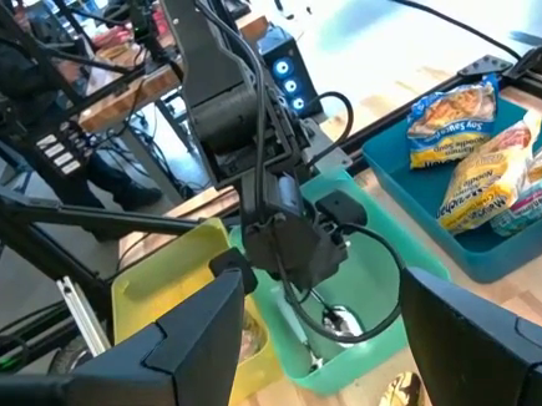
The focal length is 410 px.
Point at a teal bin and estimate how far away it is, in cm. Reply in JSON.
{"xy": [361, 288], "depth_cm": 49.4}
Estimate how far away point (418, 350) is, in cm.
9.5
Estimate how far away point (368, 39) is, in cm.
302.0
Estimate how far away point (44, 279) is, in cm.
242.1
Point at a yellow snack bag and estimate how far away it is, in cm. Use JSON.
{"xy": [489, 173], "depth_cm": 41.6}
